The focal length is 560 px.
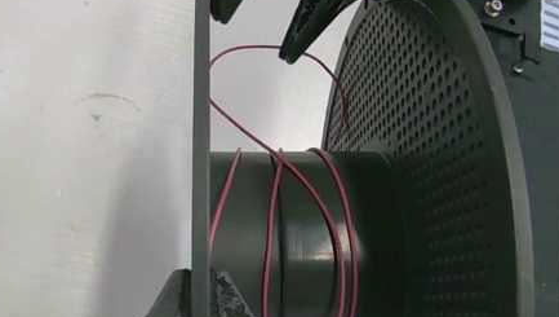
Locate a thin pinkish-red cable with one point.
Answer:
(269, 249)

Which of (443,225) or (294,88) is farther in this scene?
(294,88)

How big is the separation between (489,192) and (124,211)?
0.274 m

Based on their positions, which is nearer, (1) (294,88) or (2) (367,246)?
(2) (367,246)

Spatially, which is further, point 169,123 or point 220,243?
point 169,123

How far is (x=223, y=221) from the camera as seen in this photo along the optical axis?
0.162 metres

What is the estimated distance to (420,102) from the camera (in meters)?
0.166

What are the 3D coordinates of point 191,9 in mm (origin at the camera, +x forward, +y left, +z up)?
(418, 66, 108)

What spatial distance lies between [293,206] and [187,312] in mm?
71

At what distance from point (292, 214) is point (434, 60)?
0.058m

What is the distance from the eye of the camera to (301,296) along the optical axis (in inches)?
6.47

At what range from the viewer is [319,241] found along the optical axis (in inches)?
6.56

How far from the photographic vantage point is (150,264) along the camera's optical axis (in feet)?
1.156

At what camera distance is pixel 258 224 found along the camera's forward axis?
0.165 m

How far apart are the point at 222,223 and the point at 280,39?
29.4 cm

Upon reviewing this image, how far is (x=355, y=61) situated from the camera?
22.0 centimetres

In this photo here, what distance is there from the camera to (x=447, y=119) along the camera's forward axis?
150 millimetres

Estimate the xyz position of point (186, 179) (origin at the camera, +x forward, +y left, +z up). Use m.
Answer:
(0.377, 0.064, -0.014)
